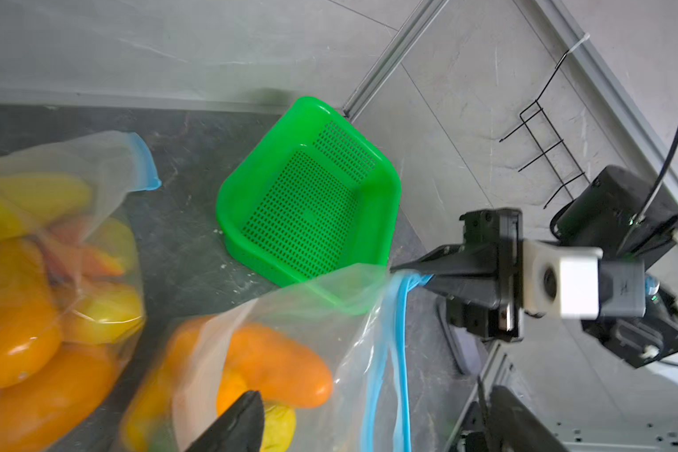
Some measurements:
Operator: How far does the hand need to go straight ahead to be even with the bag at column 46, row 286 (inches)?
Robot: 5.1 inches
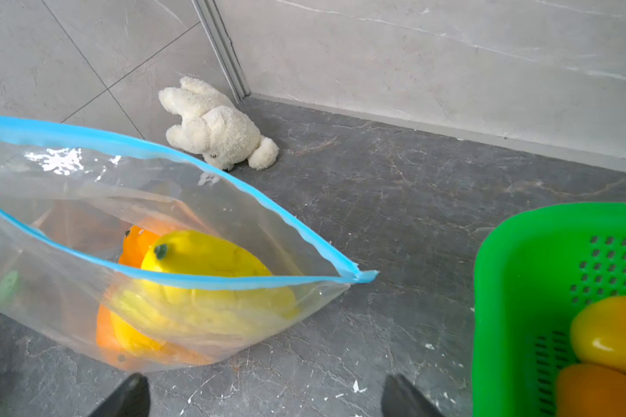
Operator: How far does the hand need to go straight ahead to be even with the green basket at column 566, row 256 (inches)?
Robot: 4.6 inches
